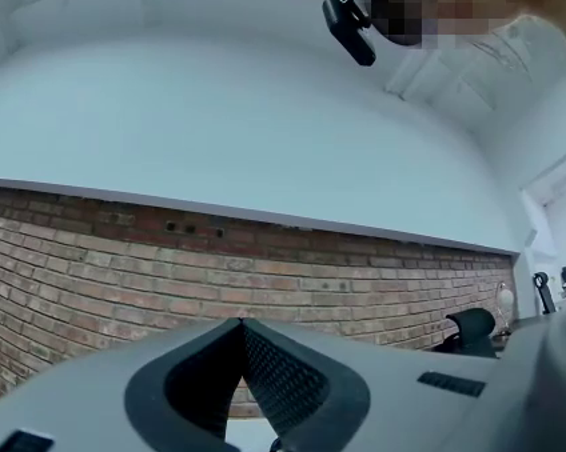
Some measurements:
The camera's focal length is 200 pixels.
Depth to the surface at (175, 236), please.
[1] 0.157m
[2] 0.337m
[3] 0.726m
3

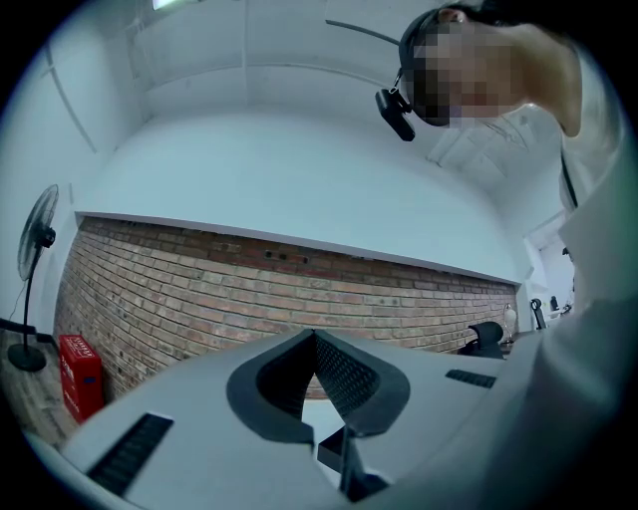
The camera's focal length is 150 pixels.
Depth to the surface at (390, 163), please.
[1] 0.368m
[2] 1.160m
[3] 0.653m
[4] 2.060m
2

